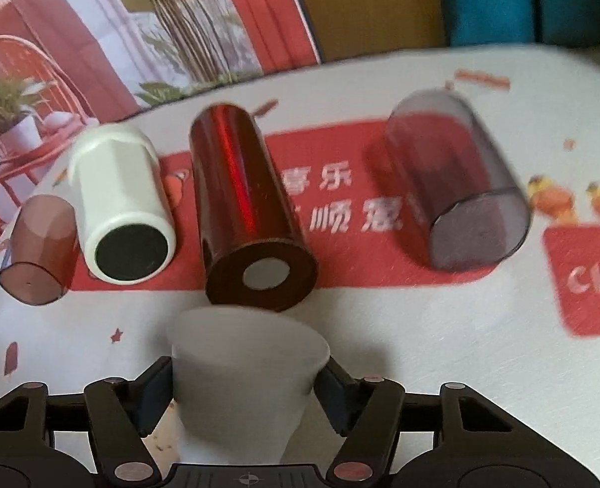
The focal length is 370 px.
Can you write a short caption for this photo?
A black gripper holds a pale cup in front of a row of containers lying on a patterned surface.
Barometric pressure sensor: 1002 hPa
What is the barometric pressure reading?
1002 hPa
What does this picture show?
Cups and cylindrical containers lie on their sides on a white surface with red panels and Chinese characters, while a robot-style gripper grasps a whitish cup in the foreground.
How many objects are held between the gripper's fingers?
The gripper is holding one object.
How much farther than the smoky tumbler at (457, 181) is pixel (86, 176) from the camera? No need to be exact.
About 3 inches
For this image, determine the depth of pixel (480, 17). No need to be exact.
About 14 inches
